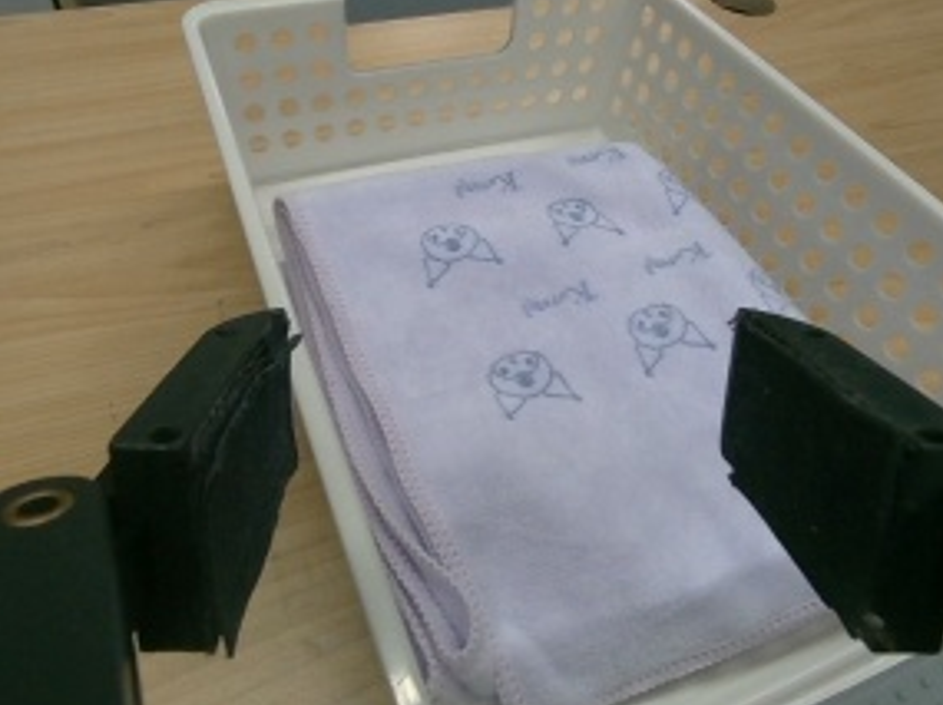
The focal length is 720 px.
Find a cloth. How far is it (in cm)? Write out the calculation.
Pixel: (524, 286)
Edges: (489, 161), (671, 675)
Span in the image = √((671 - 489)² + (675 - 161)²) = 545 px
Physical span ≈ 19.2 cm
Distance = focal length × physical span / span in the image = 720 × 19.2 / 545 = 25.4 cm
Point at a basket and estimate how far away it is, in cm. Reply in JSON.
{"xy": [617, 67], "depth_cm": 35.7}
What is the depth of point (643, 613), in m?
0.196
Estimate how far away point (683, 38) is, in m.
0.311
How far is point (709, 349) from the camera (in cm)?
24.6
